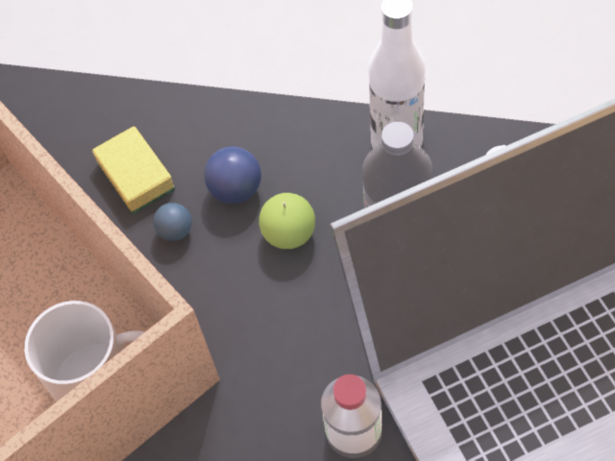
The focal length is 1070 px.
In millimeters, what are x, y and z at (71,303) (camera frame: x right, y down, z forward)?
(-234, 73, 1058)

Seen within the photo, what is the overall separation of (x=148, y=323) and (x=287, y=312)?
0.497 ft

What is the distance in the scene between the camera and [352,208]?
1212 mm

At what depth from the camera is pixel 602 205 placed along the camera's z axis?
3.518ft

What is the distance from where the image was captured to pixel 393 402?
1081 mm

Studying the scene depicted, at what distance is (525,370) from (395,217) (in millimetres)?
236

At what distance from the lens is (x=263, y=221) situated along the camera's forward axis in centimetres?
115.9

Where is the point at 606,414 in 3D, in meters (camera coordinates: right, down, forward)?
(0.294, 0.181, 1.059)

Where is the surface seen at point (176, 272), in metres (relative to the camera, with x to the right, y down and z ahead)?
(-0.146, 0.047, 1.187)

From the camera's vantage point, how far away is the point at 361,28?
2234 mm

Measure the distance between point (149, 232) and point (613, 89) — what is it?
1219mm

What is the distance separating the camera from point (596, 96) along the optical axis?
2106 millimetres

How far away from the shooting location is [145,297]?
107.7cm

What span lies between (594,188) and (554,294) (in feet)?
0.427

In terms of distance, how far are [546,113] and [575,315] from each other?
1047 mm

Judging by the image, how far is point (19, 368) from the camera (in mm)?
1139

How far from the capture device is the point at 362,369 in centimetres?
111.5

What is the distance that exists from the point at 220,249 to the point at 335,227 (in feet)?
0.890
